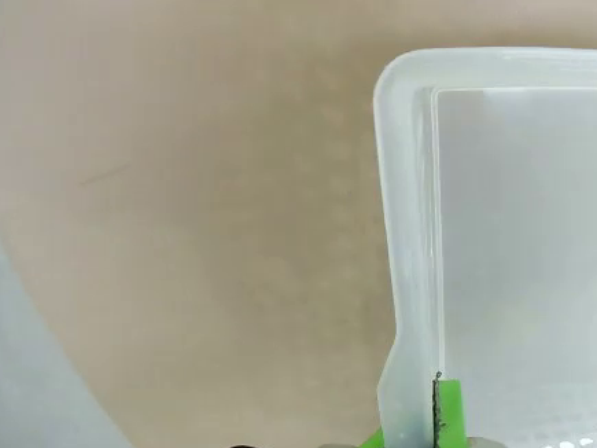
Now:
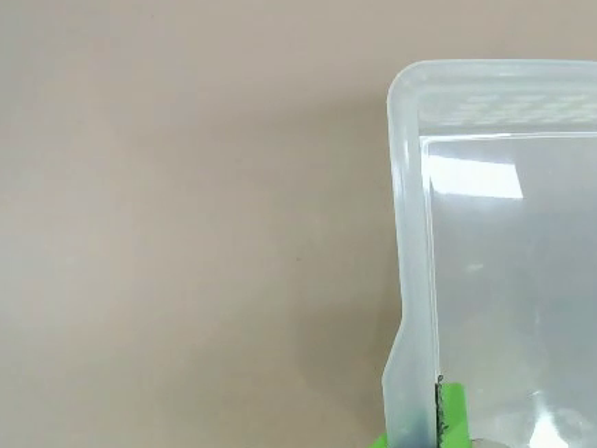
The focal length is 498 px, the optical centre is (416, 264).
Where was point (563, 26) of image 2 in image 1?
out of view
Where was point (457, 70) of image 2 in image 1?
moved
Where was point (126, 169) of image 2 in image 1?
out of view
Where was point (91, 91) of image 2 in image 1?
out of view
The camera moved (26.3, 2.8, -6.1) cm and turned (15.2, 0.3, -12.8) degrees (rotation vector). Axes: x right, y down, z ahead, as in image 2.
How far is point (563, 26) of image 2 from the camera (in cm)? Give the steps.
Match in image 1: out of view, so can't triangulate
Depth ≈ 19.6 cm
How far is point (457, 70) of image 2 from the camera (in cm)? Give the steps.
Match in image 1: it moved, so can't triangulate
Depth ≈ 11.2 cm
